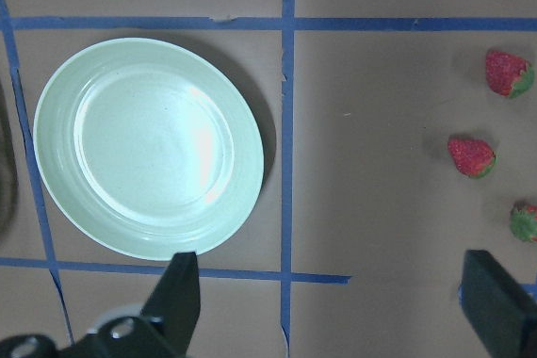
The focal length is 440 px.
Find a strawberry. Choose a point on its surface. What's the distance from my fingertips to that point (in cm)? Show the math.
Where the fingertips would meet: at (329, 262), depth ≈ 15.9 cm
Strawberry: at (511, 74), depth ≈ 32.0 cm
Ahead = object depth − fingertip depth = 32.0 − 15.9 = 16.1 cm
Right of the fingertips ≈ 14.4 cm
Down from the fingertips ≈ -9.8 cm
Straight-line distance = √(ahead² + right² + down²) = √(16.1² + 14.4² + (-9.8)²) = 23.7 cm
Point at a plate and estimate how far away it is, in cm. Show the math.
Position in the image: (149, 147)
Opposite edges: (42, 96), (254, 202)
Span in pixels = √((254 − 42)² + (202 − 96)²) = 237 px
True span ≈ 19.4 cm
Distance = focal length × true span / span in pixels = 440 × 19.4 / 237 = 36.0 cm
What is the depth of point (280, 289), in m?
0.432
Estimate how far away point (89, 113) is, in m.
0.378
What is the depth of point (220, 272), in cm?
43.1
